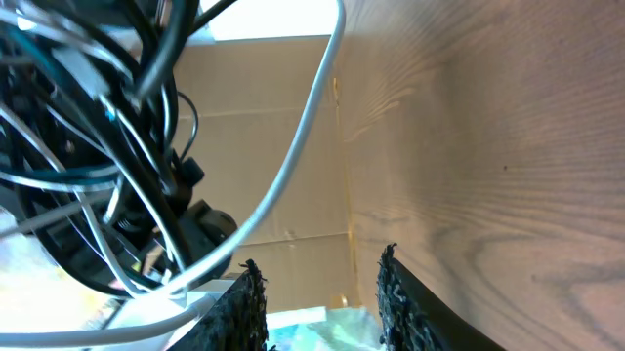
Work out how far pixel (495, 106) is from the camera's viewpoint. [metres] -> 0.280
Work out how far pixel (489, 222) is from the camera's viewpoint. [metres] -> 0.303
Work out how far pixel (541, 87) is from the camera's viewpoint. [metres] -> 0.230
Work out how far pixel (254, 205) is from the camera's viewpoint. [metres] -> 0.911
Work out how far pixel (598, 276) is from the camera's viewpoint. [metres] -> 0.202
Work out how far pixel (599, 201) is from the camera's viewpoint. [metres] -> 0.196
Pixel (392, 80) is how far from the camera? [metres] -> 0.511
